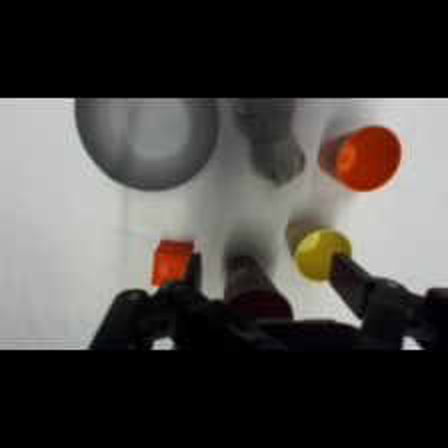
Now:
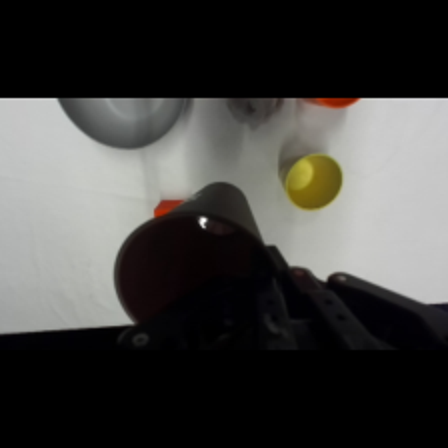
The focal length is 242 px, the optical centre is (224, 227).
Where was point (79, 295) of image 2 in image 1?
[50, 322]
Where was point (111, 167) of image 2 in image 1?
[115, 198]
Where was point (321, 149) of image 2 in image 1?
[330, 217]
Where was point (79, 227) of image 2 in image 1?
[67, 252]
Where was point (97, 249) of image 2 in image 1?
[81, 277]
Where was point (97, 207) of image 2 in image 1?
[91, 235]
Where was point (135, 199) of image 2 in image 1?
[134, 233]
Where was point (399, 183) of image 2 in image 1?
[397, 261]
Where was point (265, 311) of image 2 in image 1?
on the gripper
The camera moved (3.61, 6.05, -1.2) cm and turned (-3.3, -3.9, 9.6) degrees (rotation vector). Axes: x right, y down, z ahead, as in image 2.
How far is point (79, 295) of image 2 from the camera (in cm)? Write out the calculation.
In image 1: (50, 322)
Lens distortion: small
With the camera's turn undone = (50, 322) rotated by (3.3, 3.9, -9.6) degrees = (93, 327)
Parallax in y = 327 - 295 = 32 px
Pixels from centre = 327 - 227 = 100 px
Depth = (focal length * move down - pixels from centre * move ahead) / parallax = (242 * 6.05 - 100 * (-1.2)) / 32 = (1464.1 - (-120)) / 32 = 1584.1 / 32 = 49.5 cm
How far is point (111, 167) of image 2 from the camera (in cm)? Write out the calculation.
In image 1: (115, 198)
Lens distortion: small
With the camera's turn undone = (115, 198) rotated by (3.3, 3.9, -9.6) degrees = (129, 202)
Parallax in y = 202 - 167 = 35 px
Pixels from centre = 202 - 227 = -25 px
Depth = (focal length * move down - pixels from centre * move ahead) / parallax = (242 * 6.05 - (-25) * (-1.2)) / 35 = (1464.1 - 30) / 35 = 1434.1 / 35 = 41.0 cm
